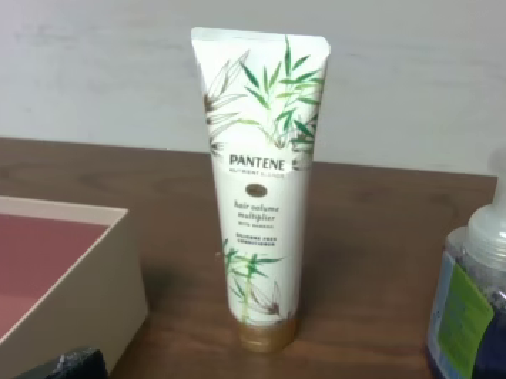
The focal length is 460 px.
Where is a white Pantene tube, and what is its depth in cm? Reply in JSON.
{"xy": [262, 67], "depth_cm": 24.9}
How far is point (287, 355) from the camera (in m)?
0.327
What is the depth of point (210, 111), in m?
0.259
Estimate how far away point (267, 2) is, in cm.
52.7
